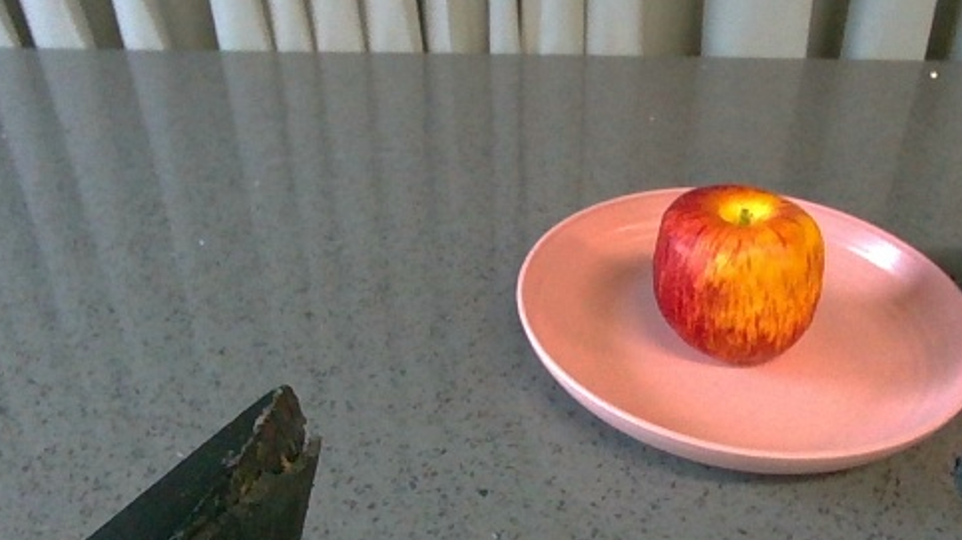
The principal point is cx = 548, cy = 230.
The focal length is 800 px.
Q1. x, y, z in cm of the apple relative to the camera (x right, y down, z forward)?
A1. [7.2, 1.3, 30.5]

